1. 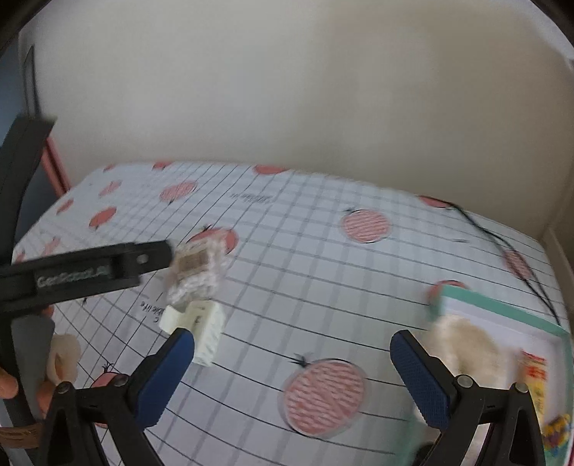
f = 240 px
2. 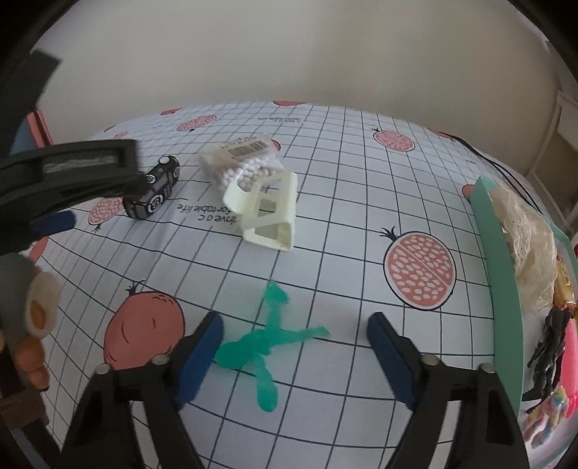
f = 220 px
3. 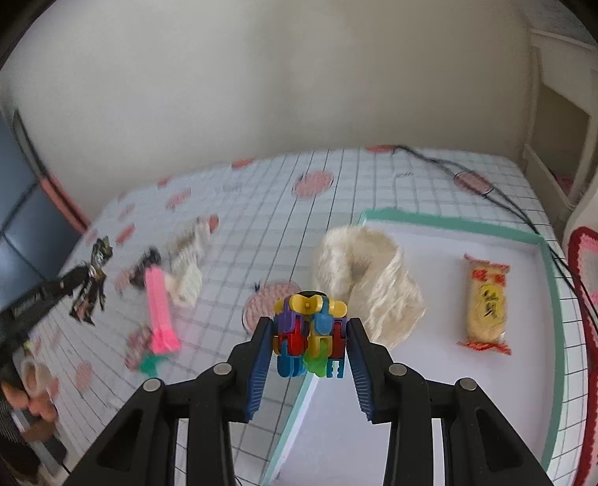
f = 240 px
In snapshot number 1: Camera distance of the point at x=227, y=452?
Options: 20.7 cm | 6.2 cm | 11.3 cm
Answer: 11.3 cm
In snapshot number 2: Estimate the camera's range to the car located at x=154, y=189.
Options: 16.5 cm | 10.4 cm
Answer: 16.5 cm
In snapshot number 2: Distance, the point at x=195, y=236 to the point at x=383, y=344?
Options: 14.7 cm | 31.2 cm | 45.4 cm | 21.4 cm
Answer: 14.7 cm
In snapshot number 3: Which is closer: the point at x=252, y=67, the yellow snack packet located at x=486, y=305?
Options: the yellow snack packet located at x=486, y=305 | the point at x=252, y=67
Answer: the yellow snack packet located at x=486, y=305
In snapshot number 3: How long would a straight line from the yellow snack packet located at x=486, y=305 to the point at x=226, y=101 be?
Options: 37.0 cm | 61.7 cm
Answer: 61.7 cm
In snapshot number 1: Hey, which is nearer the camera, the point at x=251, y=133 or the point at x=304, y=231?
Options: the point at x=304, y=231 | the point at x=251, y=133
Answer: the point at x=304, y=231
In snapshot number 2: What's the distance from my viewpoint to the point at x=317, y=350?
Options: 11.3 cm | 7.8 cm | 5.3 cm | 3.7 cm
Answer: 11.3 cm
